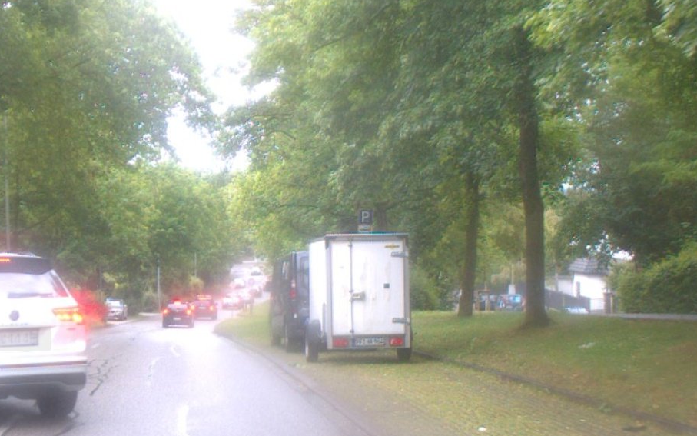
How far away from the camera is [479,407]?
1336cm

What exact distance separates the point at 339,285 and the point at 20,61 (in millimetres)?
12221

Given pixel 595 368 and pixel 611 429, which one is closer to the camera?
pixel 611 429

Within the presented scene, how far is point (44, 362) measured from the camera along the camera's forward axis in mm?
11199

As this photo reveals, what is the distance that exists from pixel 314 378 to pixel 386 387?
1912 millimetres

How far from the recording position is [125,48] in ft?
96.5

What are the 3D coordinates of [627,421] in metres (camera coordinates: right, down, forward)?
(2.64, 1.84, 12.09)

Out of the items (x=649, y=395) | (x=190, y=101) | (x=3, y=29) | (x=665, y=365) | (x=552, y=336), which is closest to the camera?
(x=649, y=395)

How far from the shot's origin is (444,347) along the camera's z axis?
21.7m

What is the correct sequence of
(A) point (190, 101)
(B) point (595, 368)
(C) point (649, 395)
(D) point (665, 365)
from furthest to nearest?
(A) point (190, 101) → (B) point (595, 368) → (D) point (665, 365) → (C) point (649, 395)

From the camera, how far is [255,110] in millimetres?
44458

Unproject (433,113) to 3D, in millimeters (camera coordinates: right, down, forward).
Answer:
(886, -1043, 13285)

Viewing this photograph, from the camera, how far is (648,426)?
11.5m

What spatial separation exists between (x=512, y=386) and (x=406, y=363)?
4.47 metres

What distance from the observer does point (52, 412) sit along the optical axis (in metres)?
11.3

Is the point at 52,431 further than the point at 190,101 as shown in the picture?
No

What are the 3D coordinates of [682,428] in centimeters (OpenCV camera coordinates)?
(293, 178, 1130)

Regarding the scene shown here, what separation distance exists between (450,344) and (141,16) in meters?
11.9

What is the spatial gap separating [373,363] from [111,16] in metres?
15.2

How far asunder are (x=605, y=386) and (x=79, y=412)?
232 inches

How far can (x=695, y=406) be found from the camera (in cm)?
1196

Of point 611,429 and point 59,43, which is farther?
point 59,43

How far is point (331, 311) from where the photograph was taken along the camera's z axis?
20.5 m
